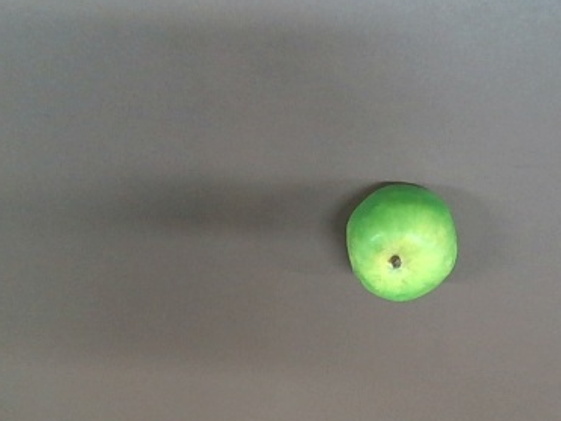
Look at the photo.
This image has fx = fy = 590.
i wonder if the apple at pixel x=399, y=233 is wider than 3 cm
yep
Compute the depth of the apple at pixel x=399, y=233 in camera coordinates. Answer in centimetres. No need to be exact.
approximately 39 cm
